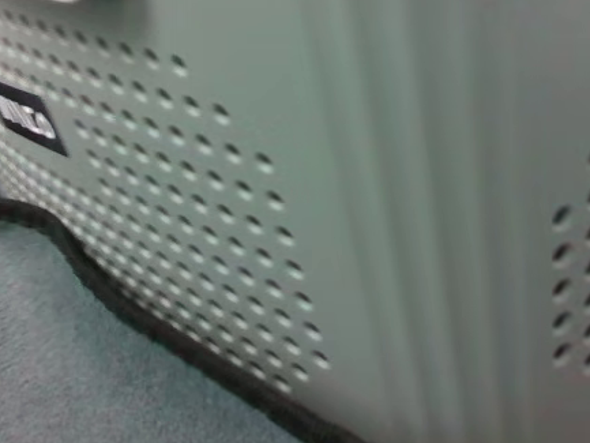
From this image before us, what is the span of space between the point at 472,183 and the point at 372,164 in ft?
0.064

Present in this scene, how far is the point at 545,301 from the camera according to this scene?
7.32 inches

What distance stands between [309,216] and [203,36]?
46mm

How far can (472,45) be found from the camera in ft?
0.461

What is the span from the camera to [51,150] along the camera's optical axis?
284mm

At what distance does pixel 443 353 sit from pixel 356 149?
5.6 centimetres

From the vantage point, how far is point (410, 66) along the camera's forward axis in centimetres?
14.3

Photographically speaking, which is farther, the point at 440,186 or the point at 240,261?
the point at 240,261

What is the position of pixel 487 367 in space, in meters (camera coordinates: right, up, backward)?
(0.044, -0.033, -0.190)

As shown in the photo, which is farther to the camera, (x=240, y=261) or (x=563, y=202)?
(x=240, y=261)

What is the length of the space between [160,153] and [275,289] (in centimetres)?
4.8

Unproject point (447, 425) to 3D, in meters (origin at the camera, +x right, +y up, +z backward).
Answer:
(0.037, -0.049, -0.203)

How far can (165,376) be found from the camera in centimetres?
29.8

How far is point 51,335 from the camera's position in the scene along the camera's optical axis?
1.060ft

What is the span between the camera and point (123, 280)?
30.6 cm

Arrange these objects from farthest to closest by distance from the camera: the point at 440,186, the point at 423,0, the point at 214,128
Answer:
1. the point at 214,128
2. the point at 440,186
3. the point at 423,0

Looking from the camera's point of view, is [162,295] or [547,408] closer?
[547,408]

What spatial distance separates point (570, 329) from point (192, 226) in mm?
105

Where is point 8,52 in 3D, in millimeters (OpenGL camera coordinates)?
(-90, 53, -260)

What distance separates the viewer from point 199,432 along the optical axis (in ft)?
0.909

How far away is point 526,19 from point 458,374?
0.284ft

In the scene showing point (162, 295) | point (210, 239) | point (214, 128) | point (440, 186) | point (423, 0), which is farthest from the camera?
point (162, 295)

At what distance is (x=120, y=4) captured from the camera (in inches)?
7.44
